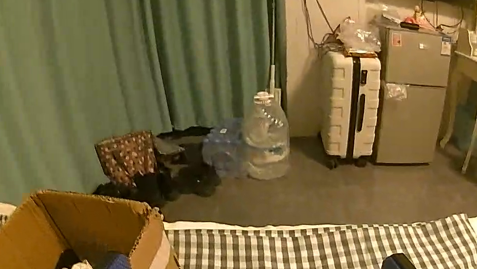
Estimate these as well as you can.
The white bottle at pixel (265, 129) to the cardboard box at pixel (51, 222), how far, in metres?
The cardboard box at pixel (51, 222) lies at a distance from the white bottle at pixel (265, 129) of about 1.19 m.

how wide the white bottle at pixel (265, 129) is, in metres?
For the white bottle at pixel (265, 129), the width is 0.23 m.

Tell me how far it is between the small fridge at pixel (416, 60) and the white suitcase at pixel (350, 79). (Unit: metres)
The actual distance between the small fridge at pixel (416, 60) and the white suitcase at pixel (350, 79) is close to 0.38 m.

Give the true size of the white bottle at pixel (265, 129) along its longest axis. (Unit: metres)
End to end, the white bottle at pixel (265, 129) spans about 0.46 m.

